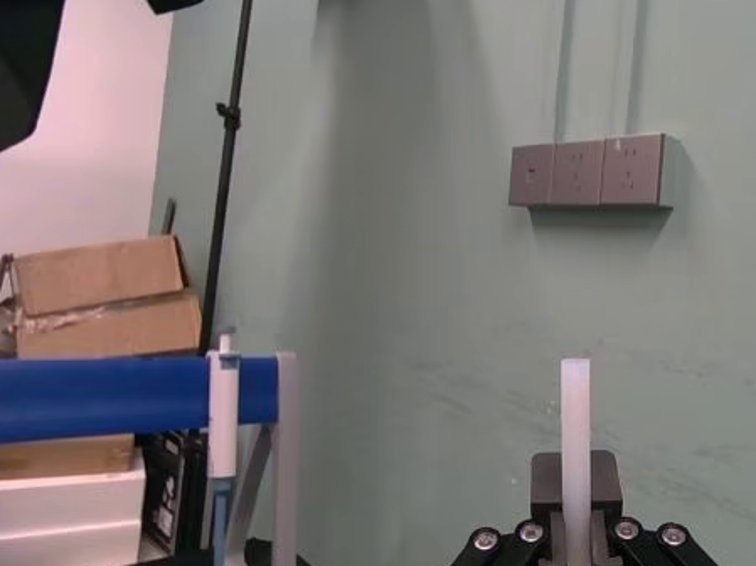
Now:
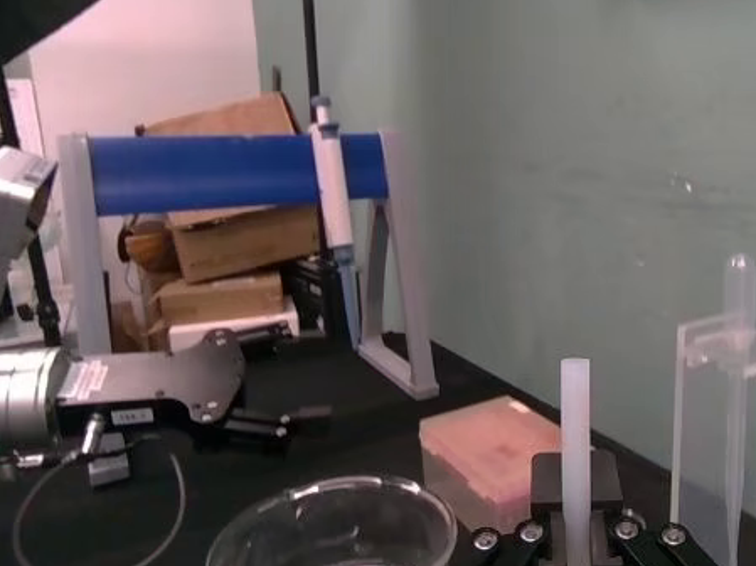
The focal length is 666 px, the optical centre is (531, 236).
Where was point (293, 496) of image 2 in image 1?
out of view
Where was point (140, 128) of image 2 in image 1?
[8, 258]
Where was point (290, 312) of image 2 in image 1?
[137, 470]
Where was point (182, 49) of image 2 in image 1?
[73, 170]
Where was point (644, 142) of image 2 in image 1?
[527, 369]
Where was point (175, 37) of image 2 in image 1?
[69, 158]
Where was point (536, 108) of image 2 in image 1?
[431, 313]
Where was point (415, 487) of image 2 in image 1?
out of view
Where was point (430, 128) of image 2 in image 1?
[324, 305]
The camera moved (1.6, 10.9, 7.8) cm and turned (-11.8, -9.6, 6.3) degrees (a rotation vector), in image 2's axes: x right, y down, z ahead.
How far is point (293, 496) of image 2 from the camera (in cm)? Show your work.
Same point in image 1: out of view, so can't triangulate
Depth ~ 29.6 cm
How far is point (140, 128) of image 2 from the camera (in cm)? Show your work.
Same point in image 1: (8, 258)
Lens distortion: too large to triangulate
Depth ~ 167.5 cm
